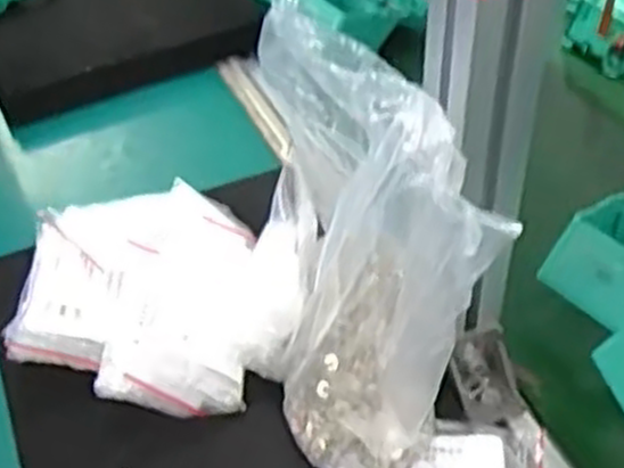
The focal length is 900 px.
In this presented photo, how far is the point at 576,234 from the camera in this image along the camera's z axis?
0.589 metres

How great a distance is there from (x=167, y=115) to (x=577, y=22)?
0.383 metres

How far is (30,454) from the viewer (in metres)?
0.518

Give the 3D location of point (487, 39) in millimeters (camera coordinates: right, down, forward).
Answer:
(77, -85, 410)

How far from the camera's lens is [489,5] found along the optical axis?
0.399m

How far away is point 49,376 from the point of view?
55.2 centimetres

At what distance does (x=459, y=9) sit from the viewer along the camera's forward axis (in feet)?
1.341

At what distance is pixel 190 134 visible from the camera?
75.8 cm

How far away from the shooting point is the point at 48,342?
1.790 feet

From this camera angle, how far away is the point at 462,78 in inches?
16.56

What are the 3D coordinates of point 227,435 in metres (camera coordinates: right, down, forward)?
(-0.050, 0.117, 0.519)

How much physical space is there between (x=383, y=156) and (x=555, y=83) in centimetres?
48.5

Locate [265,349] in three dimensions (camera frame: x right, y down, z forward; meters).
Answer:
(-0.027, 0.068, 0.527)

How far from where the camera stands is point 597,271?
56.9cm

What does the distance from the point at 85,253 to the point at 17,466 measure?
142mm

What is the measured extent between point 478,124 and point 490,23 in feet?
0.170
